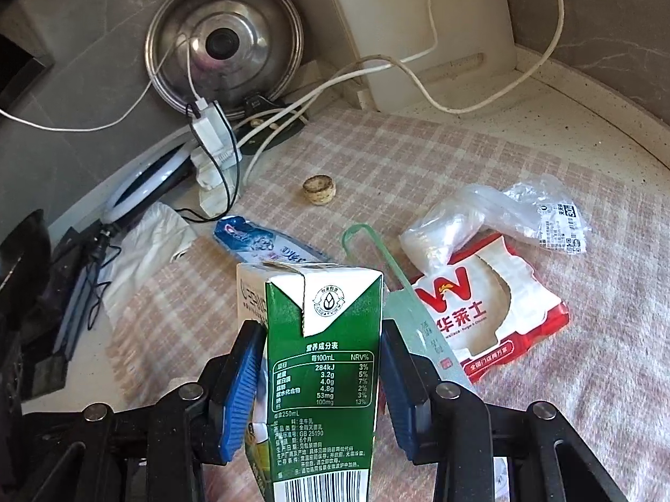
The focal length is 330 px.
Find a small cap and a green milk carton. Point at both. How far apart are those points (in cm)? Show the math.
Small cap: at (319, 190), depth ≈ 35.2 cm
Green milk carton: at (321, 381), depth ≈ 10.4 cm
Gap across the image ≈ 10.3 cm
Depth gap = 35.2 - 10.4 = 24.8 cm
Total distance = sqrt(gap across the image^2 + depth gap^2) = sqrt(10.3^2 + 24.8^2) = 26.9 cm
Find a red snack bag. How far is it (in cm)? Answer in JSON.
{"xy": [487, 311], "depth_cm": 19.6}
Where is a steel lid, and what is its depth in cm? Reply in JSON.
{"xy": [224, 42], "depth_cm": 48.7}
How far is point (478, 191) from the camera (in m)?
0.240
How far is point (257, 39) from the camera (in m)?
0.506
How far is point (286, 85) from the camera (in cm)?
59.1
